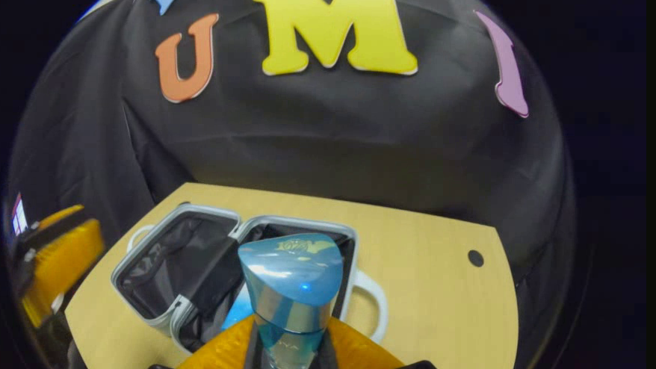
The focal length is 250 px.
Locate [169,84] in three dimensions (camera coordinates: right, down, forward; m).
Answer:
(-0.413, -0.357, 0.539)

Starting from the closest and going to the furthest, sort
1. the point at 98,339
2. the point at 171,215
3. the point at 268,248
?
the point at 268,248 → the point at 98,339 → the point at 171,215

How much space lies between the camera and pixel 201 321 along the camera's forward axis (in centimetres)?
28.6

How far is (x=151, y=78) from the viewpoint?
528mm

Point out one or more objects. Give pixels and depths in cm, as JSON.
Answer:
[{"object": "white handle", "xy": [380, 300], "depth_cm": 35.6}]

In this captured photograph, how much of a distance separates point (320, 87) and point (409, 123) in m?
0.235

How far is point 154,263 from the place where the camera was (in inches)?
15.35

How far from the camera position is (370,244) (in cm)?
50.4

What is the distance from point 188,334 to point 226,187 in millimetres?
496

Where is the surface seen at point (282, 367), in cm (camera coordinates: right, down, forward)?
(-2.4, 13.0, 11.2)

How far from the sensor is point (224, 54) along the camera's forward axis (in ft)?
1.694

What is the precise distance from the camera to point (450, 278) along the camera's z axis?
0.407 m

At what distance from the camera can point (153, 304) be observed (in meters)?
0.303

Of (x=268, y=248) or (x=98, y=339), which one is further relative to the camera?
(x=98, y=339)

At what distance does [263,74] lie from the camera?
557 mm

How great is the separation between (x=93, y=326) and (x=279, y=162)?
2.160ft

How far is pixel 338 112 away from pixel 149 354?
0.705m

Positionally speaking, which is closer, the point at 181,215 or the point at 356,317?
the point at 356,317
